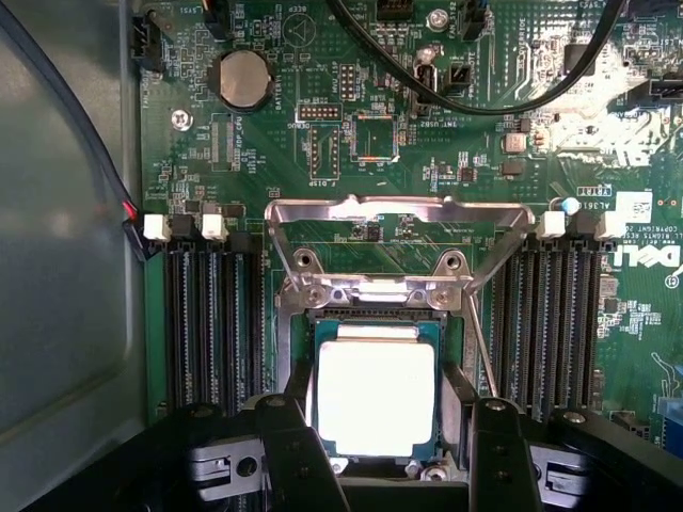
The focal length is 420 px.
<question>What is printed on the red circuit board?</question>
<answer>The circuit board is green, not red, and the word DELL is printed on it.</answer>
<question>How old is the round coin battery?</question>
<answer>I can't tell the battery's age from the photo.</answer>
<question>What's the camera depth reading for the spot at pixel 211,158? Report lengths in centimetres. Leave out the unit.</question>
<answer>16.0</answer>
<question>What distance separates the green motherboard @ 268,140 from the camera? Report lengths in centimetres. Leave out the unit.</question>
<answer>15.8</answer>
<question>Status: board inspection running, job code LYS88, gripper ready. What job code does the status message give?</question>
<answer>The job code is LYS88.</answer>
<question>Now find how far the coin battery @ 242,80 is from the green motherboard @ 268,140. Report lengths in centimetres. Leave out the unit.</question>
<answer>2.3</answer>
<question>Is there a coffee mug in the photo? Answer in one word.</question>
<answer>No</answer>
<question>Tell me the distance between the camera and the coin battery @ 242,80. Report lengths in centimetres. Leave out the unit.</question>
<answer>15.2</answer>
